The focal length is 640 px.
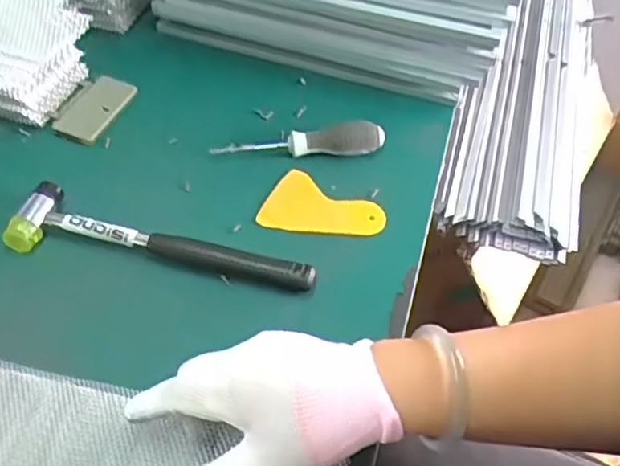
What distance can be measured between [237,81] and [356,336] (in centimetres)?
30.4

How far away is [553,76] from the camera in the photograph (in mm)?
1025

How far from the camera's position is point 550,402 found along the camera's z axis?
383mm

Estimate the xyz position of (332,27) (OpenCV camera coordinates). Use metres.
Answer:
(0.022, -0.199, 0.619)

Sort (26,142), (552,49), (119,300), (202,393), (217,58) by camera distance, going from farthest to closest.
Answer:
(552,49)
(217,58)
(26,142)
(119,300)
(202,393)

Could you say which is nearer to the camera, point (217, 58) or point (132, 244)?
point (132, 244)

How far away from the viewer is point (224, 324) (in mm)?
507

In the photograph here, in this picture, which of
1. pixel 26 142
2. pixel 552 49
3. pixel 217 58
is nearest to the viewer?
pixel 26 142

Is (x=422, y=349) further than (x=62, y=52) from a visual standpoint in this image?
No

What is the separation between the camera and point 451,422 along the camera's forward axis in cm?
38.0

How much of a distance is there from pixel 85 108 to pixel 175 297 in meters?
0.229

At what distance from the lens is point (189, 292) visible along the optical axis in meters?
0.506

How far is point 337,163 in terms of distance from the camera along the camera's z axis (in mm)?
585

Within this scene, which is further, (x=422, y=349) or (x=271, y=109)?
(x=271, y=109)

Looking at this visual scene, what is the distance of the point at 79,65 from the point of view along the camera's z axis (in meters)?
0.638

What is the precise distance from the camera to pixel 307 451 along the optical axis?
36.0cm

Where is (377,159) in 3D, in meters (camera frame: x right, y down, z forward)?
(0.063, -0.068, 0.589)

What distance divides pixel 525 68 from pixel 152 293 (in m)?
0.724

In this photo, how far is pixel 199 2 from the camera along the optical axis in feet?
2.105

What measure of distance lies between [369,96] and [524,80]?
44.5cm

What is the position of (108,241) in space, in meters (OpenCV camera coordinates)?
(-0.160, 0.007, 0.507)

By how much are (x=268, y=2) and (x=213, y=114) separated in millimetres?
119

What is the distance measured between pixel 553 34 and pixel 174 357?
0.827 m
